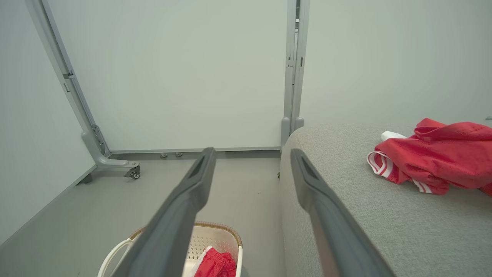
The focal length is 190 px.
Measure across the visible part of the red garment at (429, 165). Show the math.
Physical size ≈ 11.1 cm
Endpoints: (429, 119), (429, 192)
Apparent size = 192 − 119 = 73 px
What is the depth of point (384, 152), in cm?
31.9
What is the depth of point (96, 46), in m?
0.775
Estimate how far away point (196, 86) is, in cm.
84.8
